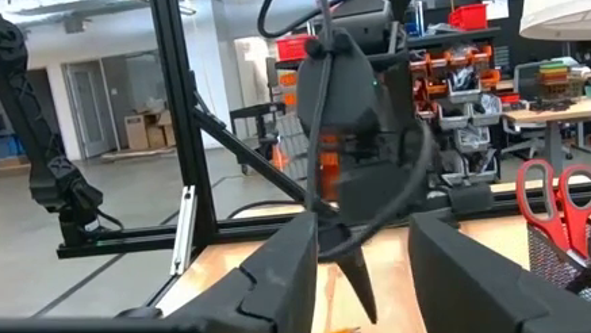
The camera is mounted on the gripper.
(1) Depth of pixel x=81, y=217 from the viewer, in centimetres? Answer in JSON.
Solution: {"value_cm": 79.1}
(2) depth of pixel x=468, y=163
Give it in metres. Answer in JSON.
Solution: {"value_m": 2.199}
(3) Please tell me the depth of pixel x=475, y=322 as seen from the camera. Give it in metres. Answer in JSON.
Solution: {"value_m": 0.067}
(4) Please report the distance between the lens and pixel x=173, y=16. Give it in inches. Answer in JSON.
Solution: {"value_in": 27.6}
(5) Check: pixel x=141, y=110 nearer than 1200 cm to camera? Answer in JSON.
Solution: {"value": true}
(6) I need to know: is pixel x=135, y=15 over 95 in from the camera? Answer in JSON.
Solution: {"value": true}
